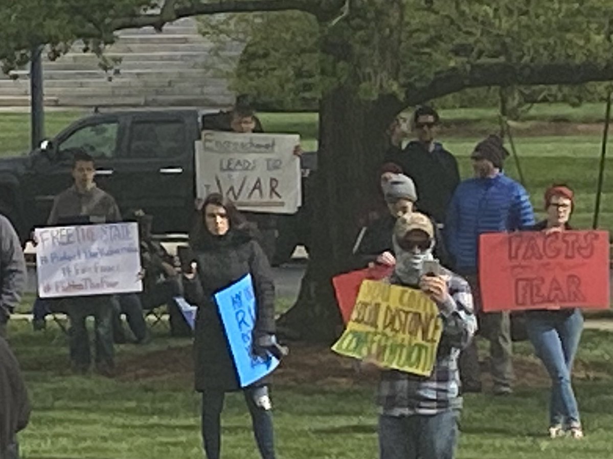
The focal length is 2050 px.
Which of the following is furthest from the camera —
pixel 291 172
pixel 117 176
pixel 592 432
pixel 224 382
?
pixel 117 176

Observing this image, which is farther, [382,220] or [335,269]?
[335,269]

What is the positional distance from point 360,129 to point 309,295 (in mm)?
1459

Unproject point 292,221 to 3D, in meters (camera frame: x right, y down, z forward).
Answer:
(-0.16, -0.09, 23.36)

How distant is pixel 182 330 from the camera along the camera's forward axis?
18.0 metres

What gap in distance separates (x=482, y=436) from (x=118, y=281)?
11.9ft

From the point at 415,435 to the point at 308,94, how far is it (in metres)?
7.26

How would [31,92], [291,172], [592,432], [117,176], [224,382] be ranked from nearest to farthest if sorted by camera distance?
1. [224,382]
2. [592,432]
3. [291,172]
4. [117,176]
5. [31,92]

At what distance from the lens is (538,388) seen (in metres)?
15.2

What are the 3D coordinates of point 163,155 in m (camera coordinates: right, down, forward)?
(-1.71, -0.89, 24.58)

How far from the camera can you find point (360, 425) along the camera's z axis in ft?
44.7

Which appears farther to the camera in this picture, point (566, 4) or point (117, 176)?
point (117, 176)

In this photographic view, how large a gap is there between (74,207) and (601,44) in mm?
4187

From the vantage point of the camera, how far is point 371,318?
9.63 metres

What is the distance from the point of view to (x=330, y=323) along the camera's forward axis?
16.8 metres

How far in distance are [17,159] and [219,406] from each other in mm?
13978

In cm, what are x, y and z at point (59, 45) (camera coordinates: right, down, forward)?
(-190, -141, 1573)

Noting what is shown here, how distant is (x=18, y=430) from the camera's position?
8711mm

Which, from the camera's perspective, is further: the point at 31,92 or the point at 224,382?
the point at 31,92

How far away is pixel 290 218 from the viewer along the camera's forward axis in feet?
76.5

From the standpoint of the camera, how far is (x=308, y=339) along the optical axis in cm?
1694

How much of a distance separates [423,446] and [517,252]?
453 cm

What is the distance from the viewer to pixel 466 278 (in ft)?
46.4
